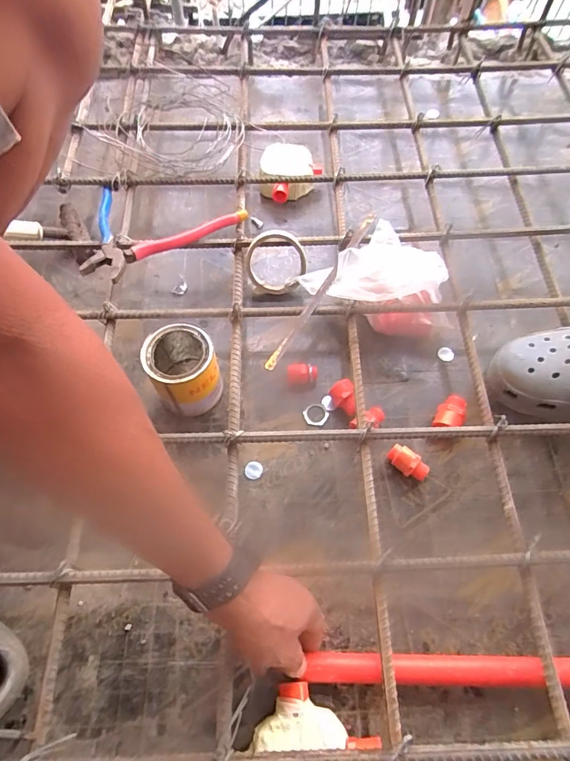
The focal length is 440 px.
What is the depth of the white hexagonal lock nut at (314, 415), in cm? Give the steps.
Opposite edges: (302, 414), (329, 414)
Actual size ≈ 3.6 cm
Apparent size = 329 - 302 = 27 px
Distance = focal length × actual size / apparent size = 440 × 3.6 / 27 = 58.7 cm
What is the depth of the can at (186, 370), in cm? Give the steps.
Opposite edges: (183, 323), (183, 416)
Actual size ≈ 11.7 cm
Apparent size = 416 - 323 = 93 px
Distance = focal length × actual size / apparent size = 440 × 11.7 / 93 = 55.4 cm
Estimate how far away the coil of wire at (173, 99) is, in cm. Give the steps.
Opposite edges: (85, 126), (244, 125)
Actual size ≈ 26.6 cm
Apparent size = √((244 - 85)² + (126 - 125)²) = 159 px
Distance = focal length × actual size / apparent size = 440 × 26.6 / 159 = 73.6 cm
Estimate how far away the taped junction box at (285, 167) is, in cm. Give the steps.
Opposite edges: (259, 171), (322, 172)
Actual size ≈ 10.9 cm
Apparent size = √((322 - 259)² + (172 - 171)²) = 63 px
Distance = focal length × actual size / apparent size = 440 × 10.9 / 63 = 76.1 cm
